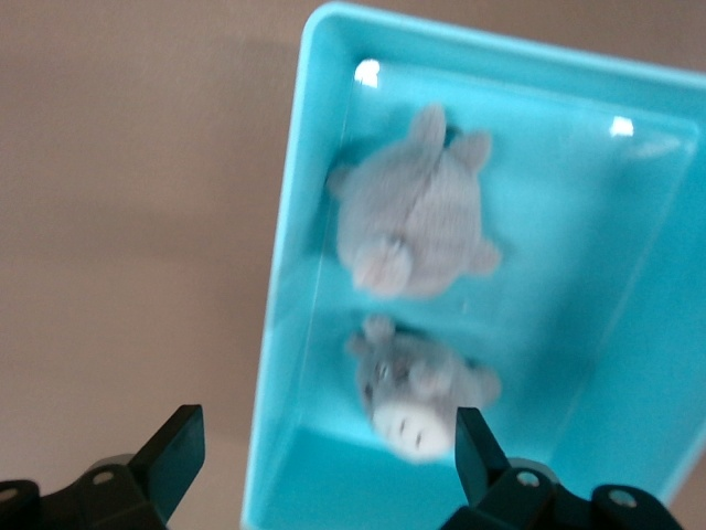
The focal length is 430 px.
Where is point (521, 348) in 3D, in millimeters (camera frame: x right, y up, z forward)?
(127, -61, 329)

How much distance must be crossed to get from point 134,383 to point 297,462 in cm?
16.5

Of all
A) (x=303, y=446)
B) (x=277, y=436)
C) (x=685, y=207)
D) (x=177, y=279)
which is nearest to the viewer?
(x=685, y=207)

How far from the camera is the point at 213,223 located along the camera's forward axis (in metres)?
0.318

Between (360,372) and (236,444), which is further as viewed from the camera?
(236,444)

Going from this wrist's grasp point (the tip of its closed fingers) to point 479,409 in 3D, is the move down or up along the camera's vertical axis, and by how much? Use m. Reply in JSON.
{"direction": "down", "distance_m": 0.036}

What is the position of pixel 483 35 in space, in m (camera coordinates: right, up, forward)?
(0.050, 0.092, 0.168)

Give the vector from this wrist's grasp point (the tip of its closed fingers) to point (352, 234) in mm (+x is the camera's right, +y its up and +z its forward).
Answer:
(8, 82, 79)

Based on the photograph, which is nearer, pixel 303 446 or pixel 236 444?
pixel 303 446

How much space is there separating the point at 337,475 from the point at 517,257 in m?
0.222

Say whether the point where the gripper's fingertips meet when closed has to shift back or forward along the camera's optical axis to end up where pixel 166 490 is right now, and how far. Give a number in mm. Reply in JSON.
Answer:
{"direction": "back", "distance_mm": 41}

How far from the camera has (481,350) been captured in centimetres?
33.4

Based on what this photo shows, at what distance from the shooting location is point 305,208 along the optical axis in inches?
9.30

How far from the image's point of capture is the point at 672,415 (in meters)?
0.248

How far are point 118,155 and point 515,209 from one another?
0.284m

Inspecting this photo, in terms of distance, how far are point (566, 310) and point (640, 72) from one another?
0.187 meters

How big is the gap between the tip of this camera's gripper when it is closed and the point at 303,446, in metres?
0.218

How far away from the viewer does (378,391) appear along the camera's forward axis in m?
0.288

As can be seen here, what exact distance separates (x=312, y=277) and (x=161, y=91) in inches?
6.41

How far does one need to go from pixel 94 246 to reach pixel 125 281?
0.114 ft

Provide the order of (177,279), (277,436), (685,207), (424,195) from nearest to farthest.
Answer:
(424,195) → (685,207) → (277,436) → (177,279)

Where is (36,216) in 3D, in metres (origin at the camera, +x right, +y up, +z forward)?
(-0.250, 0.041, 0.331)

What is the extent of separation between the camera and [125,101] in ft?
0.958

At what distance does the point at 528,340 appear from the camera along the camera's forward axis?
326 mm

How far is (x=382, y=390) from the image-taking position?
11.25 inches

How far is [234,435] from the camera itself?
1.284 ft

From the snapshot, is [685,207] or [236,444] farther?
[236,444]
